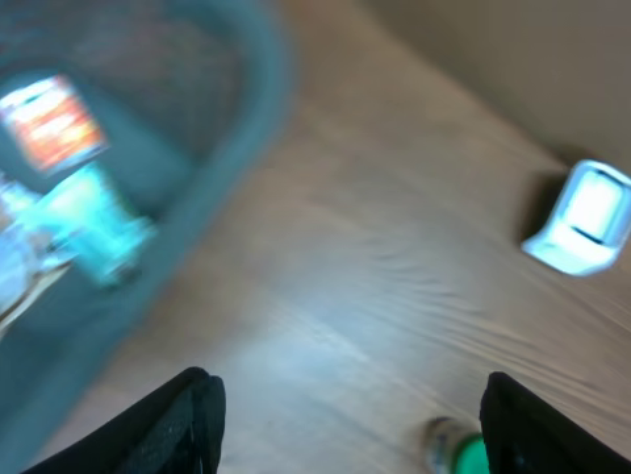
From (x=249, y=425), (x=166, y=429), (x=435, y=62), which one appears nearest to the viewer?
(x=166, y=429)

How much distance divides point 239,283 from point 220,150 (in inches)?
11.36

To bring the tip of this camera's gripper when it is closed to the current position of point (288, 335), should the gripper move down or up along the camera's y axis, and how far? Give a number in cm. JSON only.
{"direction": "down", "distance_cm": 7.6}

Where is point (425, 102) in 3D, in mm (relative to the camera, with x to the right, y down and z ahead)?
(149, -183, 569)

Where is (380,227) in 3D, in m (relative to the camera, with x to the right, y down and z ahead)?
(0.081, -0.012, 0.526)

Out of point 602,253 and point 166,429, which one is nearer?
point 166,429

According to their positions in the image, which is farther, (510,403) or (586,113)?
(586,113)

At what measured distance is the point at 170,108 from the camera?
41.2 centimetres

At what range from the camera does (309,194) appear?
51.7 centimetres

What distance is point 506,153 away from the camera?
1.905ft

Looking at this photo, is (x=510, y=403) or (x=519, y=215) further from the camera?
(x=519, y=215)

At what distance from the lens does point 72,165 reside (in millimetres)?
433

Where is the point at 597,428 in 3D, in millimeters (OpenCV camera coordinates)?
(377, 257, 535)

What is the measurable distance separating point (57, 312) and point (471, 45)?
21.97 inches

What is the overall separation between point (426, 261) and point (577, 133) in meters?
0.274

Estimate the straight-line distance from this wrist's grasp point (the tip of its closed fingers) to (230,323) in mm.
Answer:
397

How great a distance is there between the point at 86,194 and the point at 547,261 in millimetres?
537

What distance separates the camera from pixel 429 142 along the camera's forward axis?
560 millimetres

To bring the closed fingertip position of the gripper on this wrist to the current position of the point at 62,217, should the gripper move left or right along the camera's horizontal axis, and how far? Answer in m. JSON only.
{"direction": "left", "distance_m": 0.234}

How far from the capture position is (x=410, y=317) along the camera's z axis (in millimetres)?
513

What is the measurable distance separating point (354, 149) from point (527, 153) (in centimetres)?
26.0

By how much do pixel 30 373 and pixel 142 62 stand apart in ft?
0.964

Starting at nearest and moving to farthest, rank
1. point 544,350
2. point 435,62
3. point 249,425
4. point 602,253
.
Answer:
point 249,425
point 602,253
point 544,350
point 435,62

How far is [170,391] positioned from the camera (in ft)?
0.271

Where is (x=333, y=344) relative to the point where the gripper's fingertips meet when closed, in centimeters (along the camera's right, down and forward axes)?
(1.3, 8.9, 39.6)

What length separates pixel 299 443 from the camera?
46.6cm

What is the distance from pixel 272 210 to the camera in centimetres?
50.5
